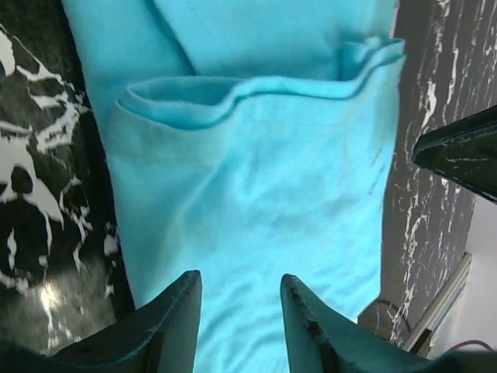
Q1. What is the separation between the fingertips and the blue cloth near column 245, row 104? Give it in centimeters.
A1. About 6.8 centimeters

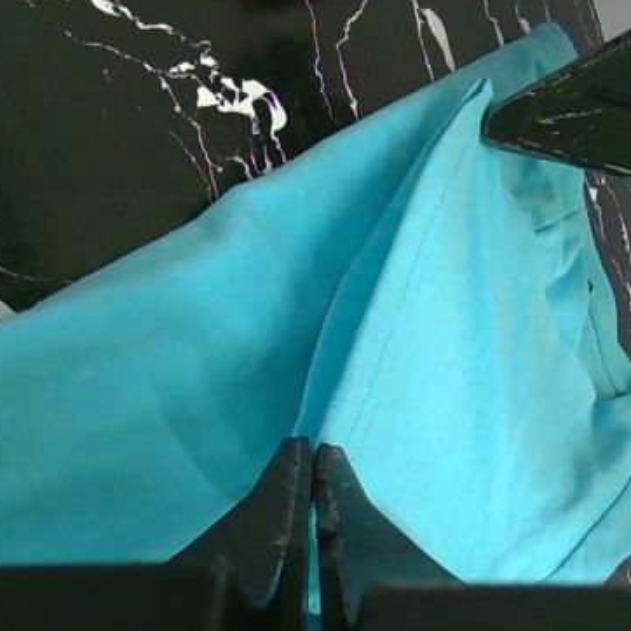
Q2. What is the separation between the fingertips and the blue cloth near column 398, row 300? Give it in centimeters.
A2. About 6.7 centimeters

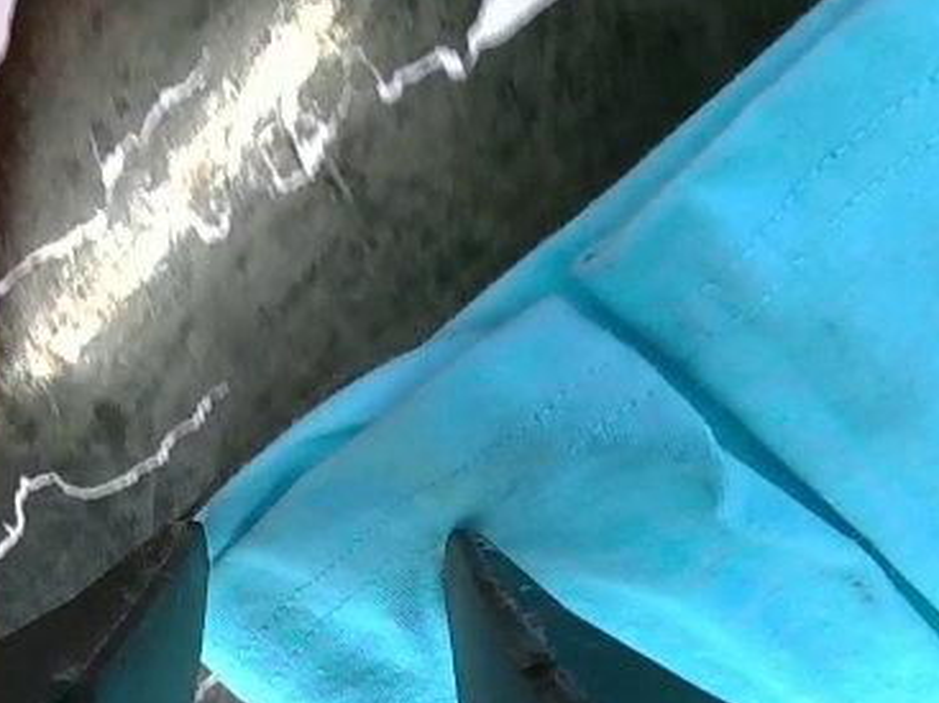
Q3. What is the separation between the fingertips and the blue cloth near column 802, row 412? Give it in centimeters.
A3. About 7.0 centimeters

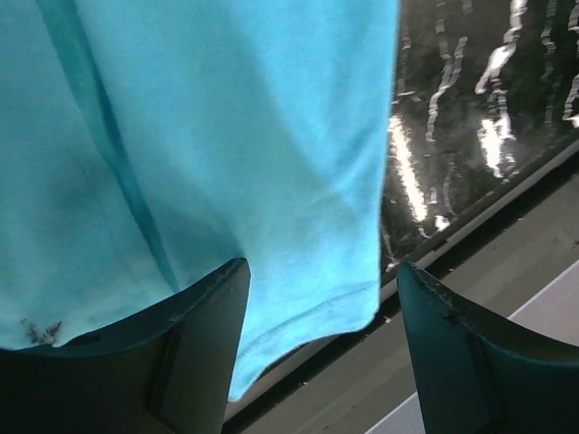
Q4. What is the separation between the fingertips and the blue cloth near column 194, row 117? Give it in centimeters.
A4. About 7.0 centimeters

